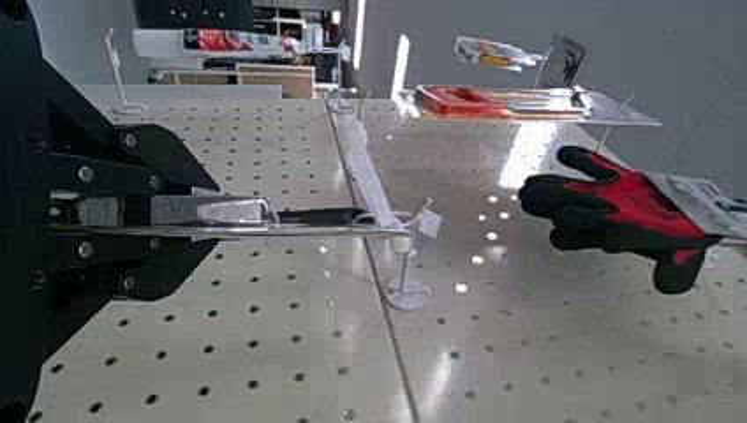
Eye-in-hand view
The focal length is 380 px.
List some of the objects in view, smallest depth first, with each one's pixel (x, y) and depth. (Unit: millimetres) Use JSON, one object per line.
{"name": "red black work glove", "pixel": [621, 210], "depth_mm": 273}
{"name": "white pegboard hook", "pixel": [402, 291], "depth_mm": 307}
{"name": "red packaged tool", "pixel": [443, 101], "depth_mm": 393}

